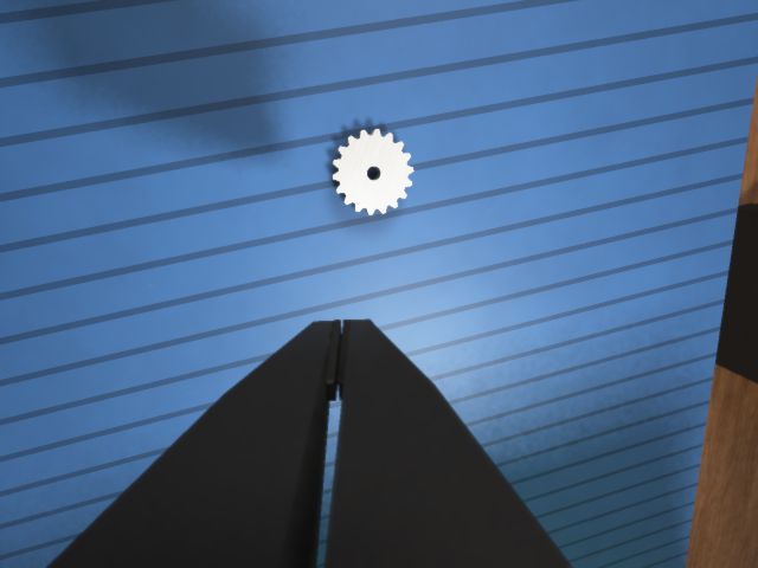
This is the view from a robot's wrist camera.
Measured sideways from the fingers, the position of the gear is 1.7 centimeters to the right.
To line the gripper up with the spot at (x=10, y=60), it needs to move 14.7 centimeters to the left.
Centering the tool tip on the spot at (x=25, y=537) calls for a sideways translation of 21.1 centimeters to the left.
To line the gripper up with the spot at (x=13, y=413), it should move 19.3 centimeters to the left and 9.1 centimeters down.
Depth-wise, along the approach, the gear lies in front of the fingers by 9.7 centimeters.
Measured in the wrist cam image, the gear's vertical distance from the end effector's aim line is 3.8 centimeters up.
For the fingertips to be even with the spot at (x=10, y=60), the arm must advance 9.1 centimeters.
